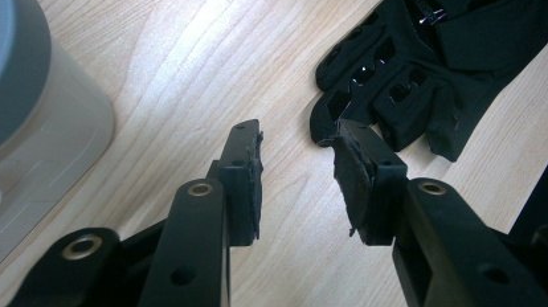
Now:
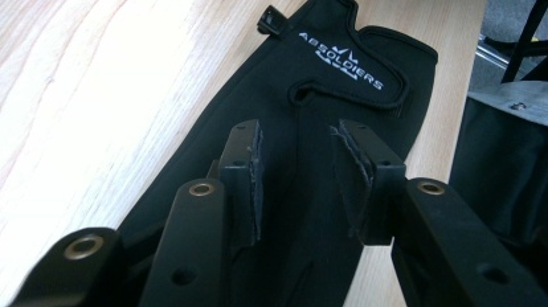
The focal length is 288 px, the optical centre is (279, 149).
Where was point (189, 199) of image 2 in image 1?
on the gripper
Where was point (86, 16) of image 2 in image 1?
out of view
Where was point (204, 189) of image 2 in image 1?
on the gripper
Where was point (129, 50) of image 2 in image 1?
out of view
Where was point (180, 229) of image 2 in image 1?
on the gripper
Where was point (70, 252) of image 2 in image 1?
on the gripper
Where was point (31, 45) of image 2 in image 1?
out of view
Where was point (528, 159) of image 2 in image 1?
out of view
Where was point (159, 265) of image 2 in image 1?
on the gripper
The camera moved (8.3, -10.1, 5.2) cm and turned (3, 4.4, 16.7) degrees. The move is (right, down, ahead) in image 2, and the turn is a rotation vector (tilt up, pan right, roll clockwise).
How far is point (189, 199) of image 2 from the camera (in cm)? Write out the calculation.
Same point in image 1: it moves with the camera, so can't triangulate
Estimated depth ≈ 7.0 cm
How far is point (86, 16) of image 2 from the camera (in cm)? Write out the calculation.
Same point in image 1: out of view, so can't triangulate
Estimated depth ≈ 16.8 cm
